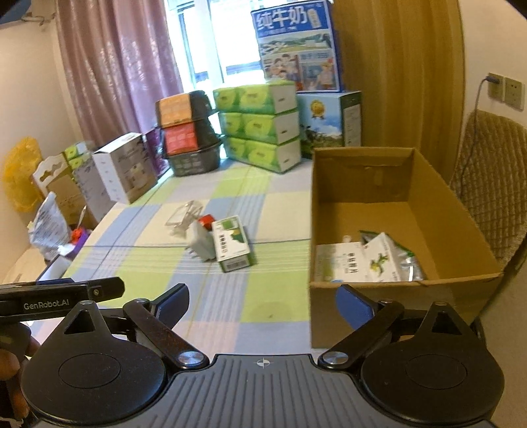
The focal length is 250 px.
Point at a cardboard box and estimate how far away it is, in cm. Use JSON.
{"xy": [330, 118], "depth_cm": 58.3}
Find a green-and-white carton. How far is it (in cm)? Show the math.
Location: (233, 252)
Edge pixels: (215, 248), (247, 239)
Size in pixels = sqrt((247 - 215)^2 + (248 - 239)^2) = 33 px
Physical size: about 5.7 cm
Distance = focal length * physical size / size in pixels = 250 * 5.7 / 33 = 43.2 cm
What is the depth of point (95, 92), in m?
1.37
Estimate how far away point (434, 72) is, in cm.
56.5
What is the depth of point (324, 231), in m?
0.45
